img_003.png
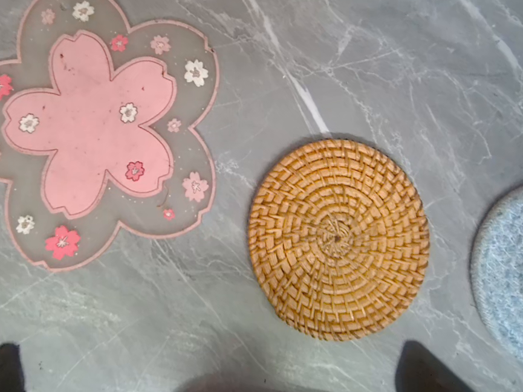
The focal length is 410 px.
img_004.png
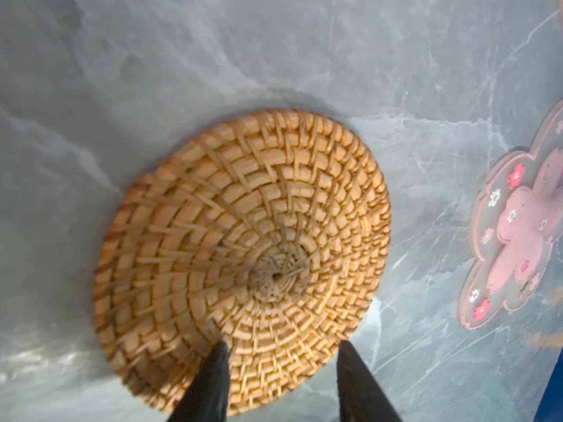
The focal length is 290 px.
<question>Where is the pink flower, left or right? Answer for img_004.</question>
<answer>right</answer>
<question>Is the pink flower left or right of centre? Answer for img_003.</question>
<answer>left</answer>
